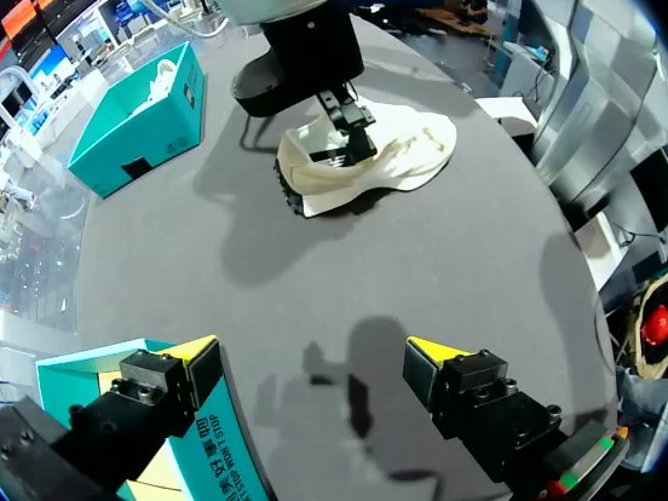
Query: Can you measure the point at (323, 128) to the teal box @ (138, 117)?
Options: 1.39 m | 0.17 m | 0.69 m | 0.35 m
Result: 0.35 m
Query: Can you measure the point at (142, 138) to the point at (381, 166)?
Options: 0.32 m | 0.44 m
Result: 0.44 m
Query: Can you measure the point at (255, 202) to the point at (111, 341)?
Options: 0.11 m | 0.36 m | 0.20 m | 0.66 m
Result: 0.36 m
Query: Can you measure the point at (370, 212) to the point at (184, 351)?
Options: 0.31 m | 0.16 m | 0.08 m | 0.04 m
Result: 0.31 m
